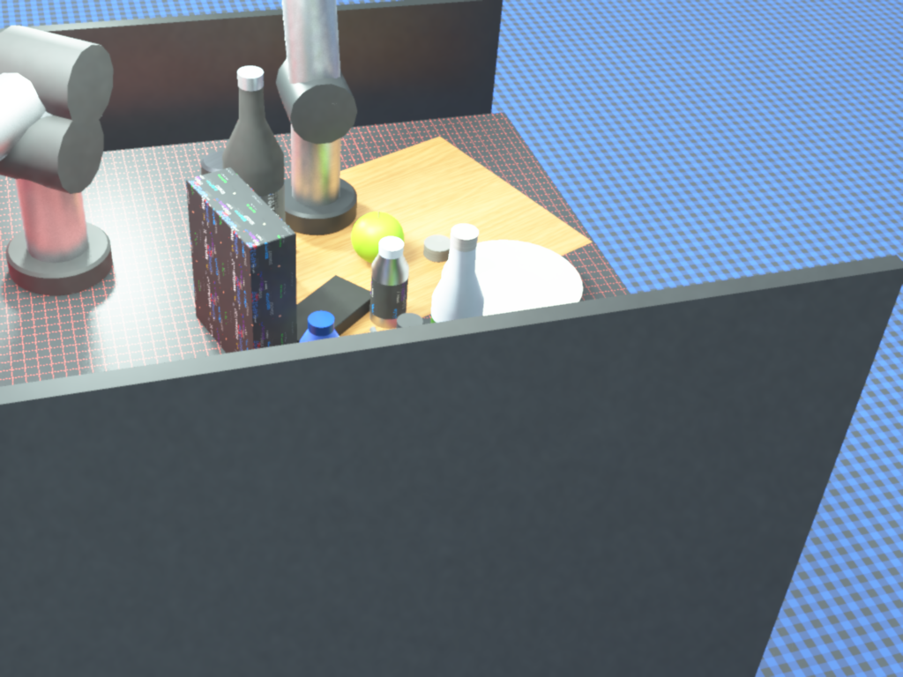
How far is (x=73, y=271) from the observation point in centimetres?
158.8

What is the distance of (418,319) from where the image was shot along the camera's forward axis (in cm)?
142.6

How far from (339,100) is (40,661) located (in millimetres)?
823

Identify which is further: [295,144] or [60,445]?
[295,144]

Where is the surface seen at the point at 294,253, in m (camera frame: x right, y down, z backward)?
(-0.178, -0.096, -1.405)

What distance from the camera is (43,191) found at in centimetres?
153.0

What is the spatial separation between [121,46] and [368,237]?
53.3 cm

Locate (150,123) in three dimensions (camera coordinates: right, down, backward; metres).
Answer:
(-0.475, -0.339, -1.965)

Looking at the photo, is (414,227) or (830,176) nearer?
(414,227)

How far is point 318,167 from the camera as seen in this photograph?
1.702m

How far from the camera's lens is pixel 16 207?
174.8cm

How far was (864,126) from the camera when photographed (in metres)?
3.393

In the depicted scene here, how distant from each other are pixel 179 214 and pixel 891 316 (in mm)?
1664

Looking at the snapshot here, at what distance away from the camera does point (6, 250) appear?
1.615 m

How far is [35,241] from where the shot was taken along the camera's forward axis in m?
1.581

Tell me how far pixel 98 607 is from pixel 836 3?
3.574m

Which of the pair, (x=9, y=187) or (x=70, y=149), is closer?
(x=70, y=149)
